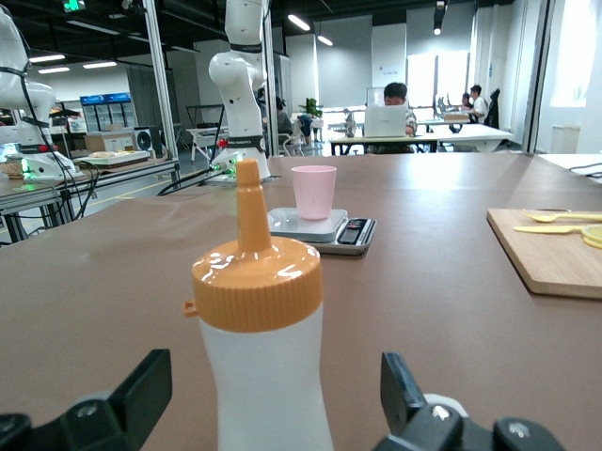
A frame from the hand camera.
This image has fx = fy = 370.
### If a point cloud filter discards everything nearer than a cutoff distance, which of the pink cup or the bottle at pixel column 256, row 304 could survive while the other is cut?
the pink cup

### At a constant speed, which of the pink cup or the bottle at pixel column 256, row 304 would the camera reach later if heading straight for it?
the pink cup

